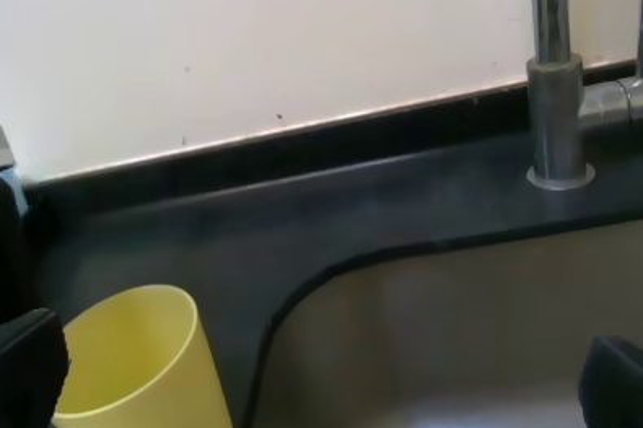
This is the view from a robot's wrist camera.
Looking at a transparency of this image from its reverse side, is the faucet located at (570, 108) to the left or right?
left
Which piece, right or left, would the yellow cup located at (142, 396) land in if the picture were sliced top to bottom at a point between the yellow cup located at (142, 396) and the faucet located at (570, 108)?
left
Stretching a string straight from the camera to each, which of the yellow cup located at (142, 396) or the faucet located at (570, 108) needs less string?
the yellow cup
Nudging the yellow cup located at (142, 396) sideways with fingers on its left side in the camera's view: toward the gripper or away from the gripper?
toward the gripper
